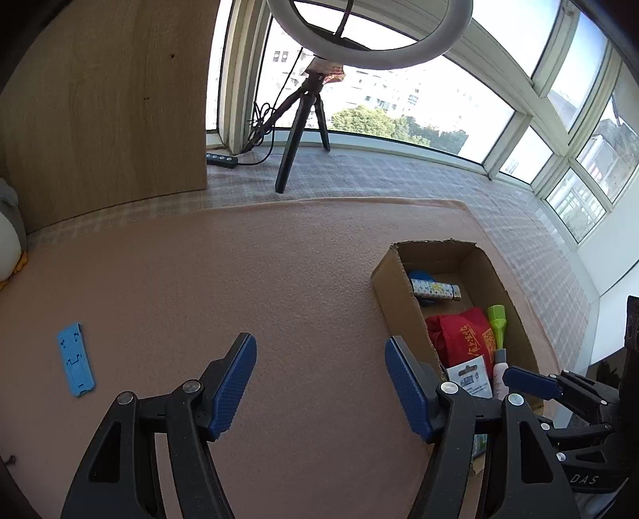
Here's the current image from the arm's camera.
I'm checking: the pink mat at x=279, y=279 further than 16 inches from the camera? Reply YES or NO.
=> NO.
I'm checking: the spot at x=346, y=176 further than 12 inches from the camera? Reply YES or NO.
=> YES.
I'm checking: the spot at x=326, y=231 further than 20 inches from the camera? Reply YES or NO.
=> NO.
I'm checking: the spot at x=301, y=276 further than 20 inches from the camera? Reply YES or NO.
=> NO.
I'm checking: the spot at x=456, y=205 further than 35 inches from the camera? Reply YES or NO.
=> NO.
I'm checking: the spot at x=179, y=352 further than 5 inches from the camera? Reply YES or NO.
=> YES.
